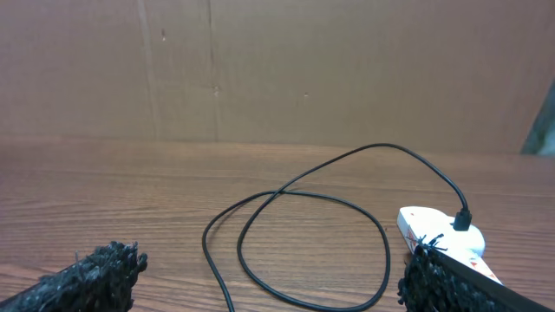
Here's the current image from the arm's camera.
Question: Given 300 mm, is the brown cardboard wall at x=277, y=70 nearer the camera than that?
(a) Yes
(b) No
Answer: b

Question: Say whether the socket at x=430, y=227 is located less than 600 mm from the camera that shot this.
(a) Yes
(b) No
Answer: a

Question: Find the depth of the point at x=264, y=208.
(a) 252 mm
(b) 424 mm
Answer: b

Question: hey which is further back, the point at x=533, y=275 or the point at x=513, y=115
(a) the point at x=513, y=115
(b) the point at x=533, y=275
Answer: a

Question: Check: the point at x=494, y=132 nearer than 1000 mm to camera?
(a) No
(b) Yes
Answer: b

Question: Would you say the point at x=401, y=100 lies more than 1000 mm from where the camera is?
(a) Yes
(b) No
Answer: b

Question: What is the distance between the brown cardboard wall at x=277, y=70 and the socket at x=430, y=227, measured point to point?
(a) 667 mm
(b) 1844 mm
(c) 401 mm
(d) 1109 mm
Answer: c

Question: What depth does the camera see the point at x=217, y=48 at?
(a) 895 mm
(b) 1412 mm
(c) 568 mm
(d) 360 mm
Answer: c

